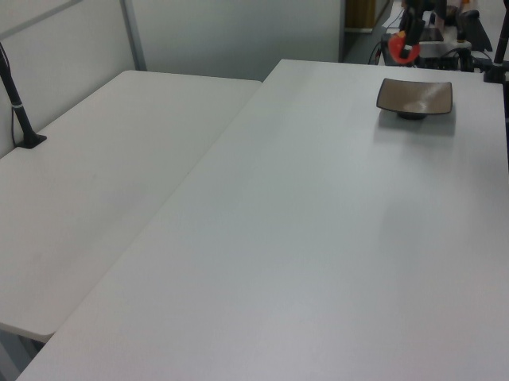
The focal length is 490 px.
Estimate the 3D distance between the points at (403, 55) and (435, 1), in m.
0.142
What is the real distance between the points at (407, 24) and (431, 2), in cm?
7.1
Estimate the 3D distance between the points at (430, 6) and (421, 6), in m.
0.024
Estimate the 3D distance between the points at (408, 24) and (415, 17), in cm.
2.6
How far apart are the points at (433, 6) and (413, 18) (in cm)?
5.2
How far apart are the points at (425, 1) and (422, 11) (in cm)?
2.2
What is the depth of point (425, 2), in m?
1.160
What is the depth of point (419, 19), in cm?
117.1
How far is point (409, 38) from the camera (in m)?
1.183
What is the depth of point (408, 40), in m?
1.186
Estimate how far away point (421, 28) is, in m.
1.165
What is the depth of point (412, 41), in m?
1.188
